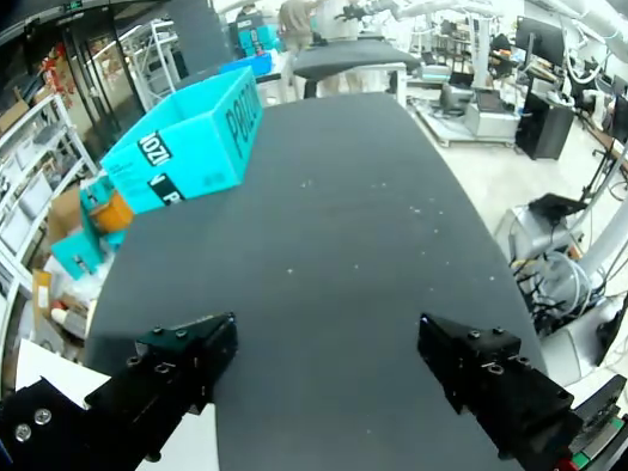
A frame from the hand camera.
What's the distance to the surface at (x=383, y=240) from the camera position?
12.9 inches
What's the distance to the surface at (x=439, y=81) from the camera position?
97.3 inches
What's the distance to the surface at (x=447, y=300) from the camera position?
10.1 inches
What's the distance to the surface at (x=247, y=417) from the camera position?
8.2 inches
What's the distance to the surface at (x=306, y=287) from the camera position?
11.9 inches
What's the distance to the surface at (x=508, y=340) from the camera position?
2.6 inches
